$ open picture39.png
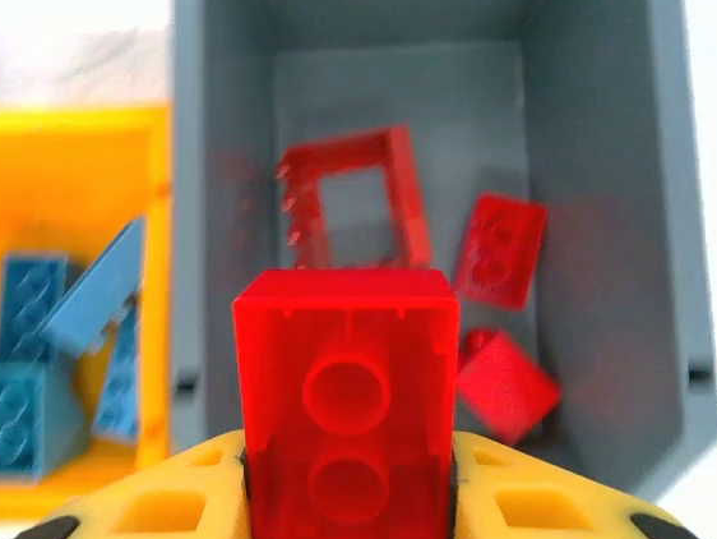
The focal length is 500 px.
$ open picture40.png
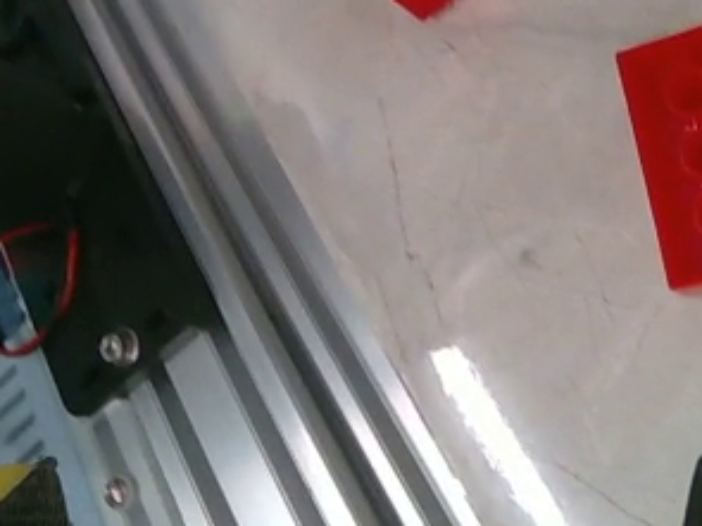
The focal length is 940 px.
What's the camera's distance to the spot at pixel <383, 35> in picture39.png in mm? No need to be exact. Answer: 253
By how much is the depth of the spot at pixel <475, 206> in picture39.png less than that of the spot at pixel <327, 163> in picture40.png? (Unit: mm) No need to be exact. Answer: 68
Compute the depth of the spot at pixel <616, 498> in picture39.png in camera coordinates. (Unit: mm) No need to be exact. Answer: 67
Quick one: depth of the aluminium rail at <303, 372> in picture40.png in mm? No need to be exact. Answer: 308
